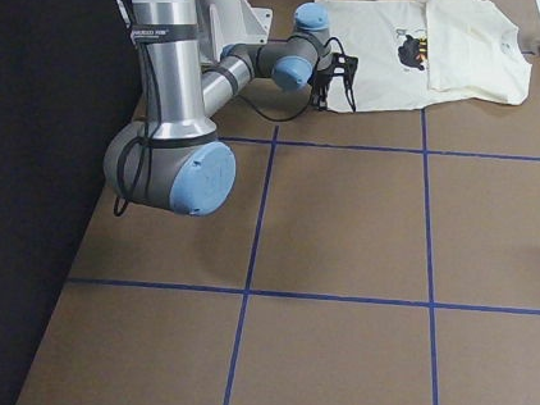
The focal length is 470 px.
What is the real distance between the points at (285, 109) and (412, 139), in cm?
35.9
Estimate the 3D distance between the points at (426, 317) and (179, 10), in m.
0.752
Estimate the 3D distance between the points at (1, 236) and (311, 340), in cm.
62.7
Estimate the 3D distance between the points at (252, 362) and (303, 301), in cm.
15.5
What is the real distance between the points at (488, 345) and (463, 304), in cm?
9.1
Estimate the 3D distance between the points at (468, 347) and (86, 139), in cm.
99.7
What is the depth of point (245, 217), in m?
1.125
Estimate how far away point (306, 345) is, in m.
0.958
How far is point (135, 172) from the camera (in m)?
0.708
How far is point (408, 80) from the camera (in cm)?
137.4
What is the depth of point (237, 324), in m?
0.981
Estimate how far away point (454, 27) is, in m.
1.506
